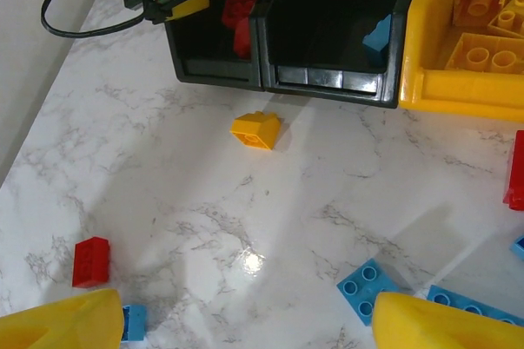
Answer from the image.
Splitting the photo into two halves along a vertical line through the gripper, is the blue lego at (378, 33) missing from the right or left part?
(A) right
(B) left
B
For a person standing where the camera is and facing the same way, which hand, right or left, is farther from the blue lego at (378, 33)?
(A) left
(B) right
A
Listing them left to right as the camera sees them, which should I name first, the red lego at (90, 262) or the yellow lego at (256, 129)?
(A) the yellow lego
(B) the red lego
B
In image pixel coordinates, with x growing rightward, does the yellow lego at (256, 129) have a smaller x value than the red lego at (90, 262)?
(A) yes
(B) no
B
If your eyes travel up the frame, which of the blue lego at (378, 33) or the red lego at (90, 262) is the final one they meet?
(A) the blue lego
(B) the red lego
A
